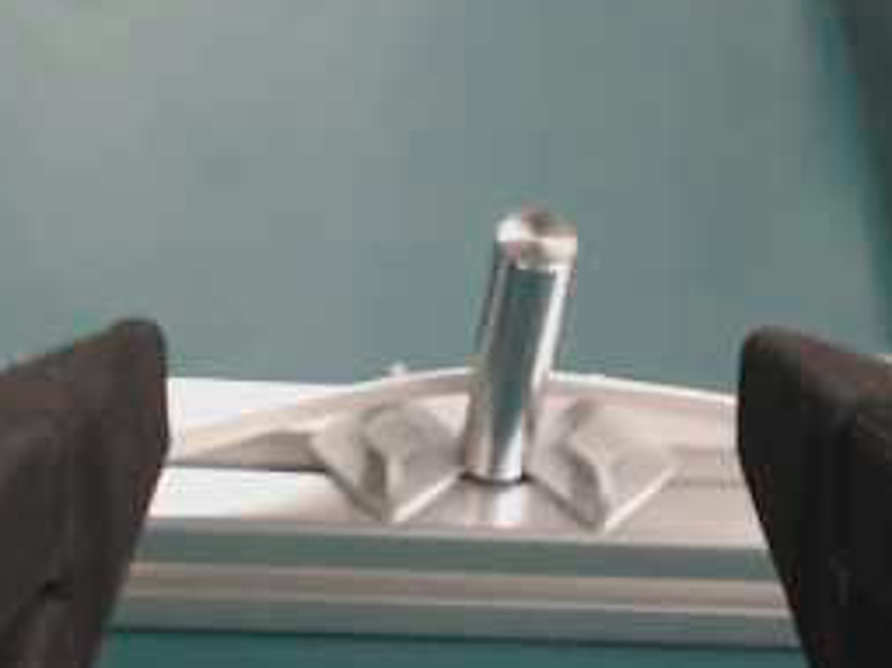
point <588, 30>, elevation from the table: 0.0 centimetres
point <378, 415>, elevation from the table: 3.3 centimetres
